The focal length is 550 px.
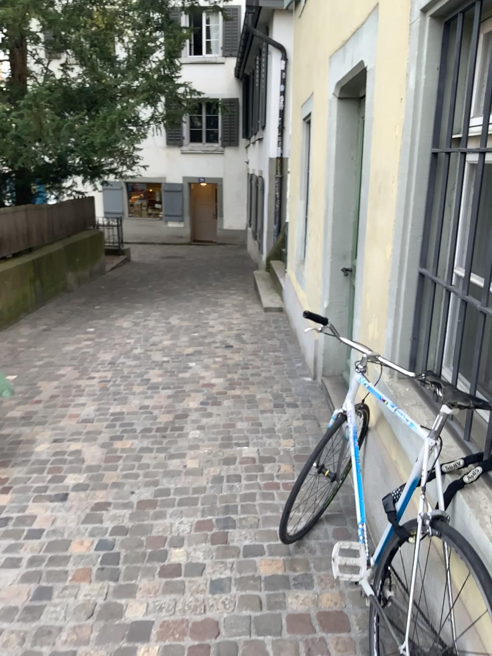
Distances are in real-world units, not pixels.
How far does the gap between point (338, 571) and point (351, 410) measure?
2.04 feet

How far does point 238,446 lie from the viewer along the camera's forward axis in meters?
3.30

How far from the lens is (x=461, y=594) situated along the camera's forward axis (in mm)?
1452

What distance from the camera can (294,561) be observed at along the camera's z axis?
2.25 meters

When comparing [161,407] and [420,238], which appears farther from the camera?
[161,407]

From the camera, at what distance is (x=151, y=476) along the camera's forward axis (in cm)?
295

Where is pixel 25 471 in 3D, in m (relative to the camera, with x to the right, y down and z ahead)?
(-1.23, 0.84, 3.05)

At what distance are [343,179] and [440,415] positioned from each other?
2668 millimetres

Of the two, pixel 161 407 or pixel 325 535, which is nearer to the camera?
pixel 325 535

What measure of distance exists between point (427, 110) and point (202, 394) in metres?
2.74

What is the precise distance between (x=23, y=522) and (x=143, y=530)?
590 mm

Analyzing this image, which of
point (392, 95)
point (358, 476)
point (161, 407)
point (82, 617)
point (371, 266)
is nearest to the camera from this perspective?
point (82, 617)

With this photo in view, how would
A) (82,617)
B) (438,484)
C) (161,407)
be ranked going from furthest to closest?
(161,407)
(82,617)
(438,484)

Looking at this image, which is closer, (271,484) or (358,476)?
(358,476)

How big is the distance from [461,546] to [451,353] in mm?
697

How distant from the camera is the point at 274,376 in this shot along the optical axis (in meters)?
4.48

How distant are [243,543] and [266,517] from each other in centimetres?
21

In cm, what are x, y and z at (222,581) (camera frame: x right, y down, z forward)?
(-9, 102, 213)

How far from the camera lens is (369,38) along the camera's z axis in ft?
8.75

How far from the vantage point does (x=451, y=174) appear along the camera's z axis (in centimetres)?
188

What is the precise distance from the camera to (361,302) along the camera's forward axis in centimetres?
276

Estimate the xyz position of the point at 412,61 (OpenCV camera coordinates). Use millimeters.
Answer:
(612, -947, 1995)

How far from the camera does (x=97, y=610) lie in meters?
2.01
